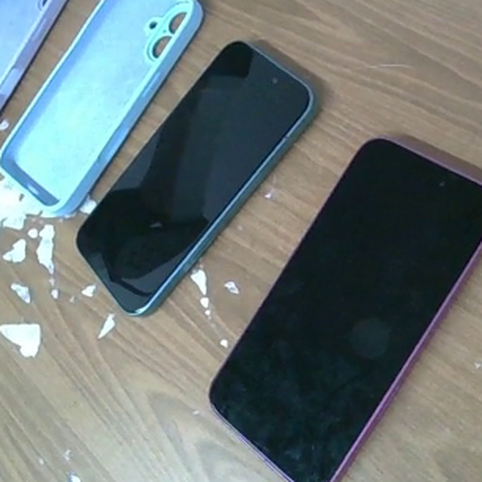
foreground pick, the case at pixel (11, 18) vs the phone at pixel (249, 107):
phone
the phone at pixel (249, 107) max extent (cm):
15
